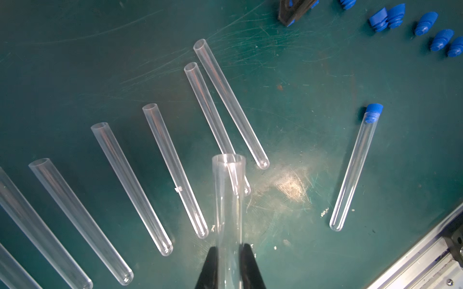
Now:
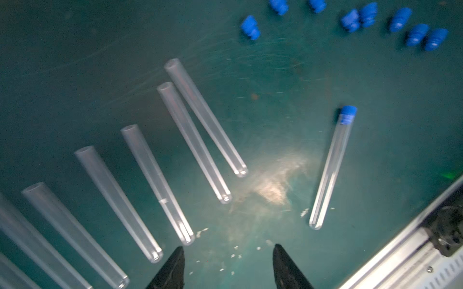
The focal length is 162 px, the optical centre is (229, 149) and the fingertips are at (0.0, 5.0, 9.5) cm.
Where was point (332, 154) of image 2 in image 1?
[355, 152]
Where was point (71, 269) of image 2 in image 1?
[71, 259]
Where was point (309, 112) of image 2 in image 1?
[333, 107]
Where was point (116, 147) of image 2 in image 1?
[133, 127]
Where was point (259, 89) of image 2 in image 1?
[285, 80]
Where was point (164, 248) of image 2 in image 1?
[174, 240]
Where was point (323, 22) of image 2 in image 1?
[352, 20]
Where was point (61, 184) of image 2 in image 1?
[70, 162]
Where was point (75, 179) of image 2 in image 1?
[86, 158]
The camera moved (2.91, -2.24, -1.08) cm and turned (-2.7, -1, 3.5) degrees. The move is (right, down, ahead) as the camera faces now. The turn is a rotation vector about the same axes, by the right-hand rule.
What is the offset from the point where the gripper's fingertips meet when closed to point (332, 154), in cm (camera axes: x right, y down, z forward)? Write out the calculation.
In image 1: (355, 152)
Lens distortion: small
With the camera's turn undone = (355, 152) rotated by (2.7, 1, -3.5) degrees = (359, 136)
Disparity in x = 359 − 332 = 27 px
Pixels from centre = 359 − 229 = 130 px
Depth = (focal length × move right − pixels from centre × move ahead) ÷ disparity = (162 × 2.91 − 130 × (-1.08)) ÷ 27 = (471.42 − (-140.4)) ÷ 27 = 611.82 ÷ 27 = 22.7 cm
Right of the camera = (x − centre x) × depth ÷ focal length = (332 − 229) × 22.7 ÷ 162 = 14.4 cm
Down from the camera = (y − centre y) × depth ÷ focal length = (154 − 149) × 22.7 ÷ 162 = 0.7 cm
From the fingertips = (right, down, depth) − fingertips = (14.4, 0.7, 22.7) − (0.0, 5.0, 9.5) = (14.4, -4.3, 13.2) cm
Between the fingers? no
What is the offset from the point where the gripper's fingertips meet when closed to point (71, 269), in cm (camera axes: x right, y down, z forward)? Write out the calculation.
In image 1: (71, 259)
Lens distortion: small
With the camera's turn undone = (71, 259) rotated by (2.7, 1, -3.5) degrees = (88, 255)
Disparity in x = 88 − 71 = 17 px
Pixels from centre = 88 − 229 = -141 px
Depth = (focal length × move right − pixels from centre × move ahead) ÷ disparity = (162 × 2.91 − (-141) × (-1.08)) ÷ 17 = (471.42 − 152.28) ÷ 17 = 319.14 ÷ 17 = 18.8 cm
Right of the camera ≈ -18.5 cm
Down from the camera ≈ 13.1 cm
From the fingertips = (right, down, depth) − fingertips = (-18.5, 13.1, 18.8) − (0.0, 5.0, 9.5) = (-18.5, 8.1, 9.3) cm
Between the fingers? no
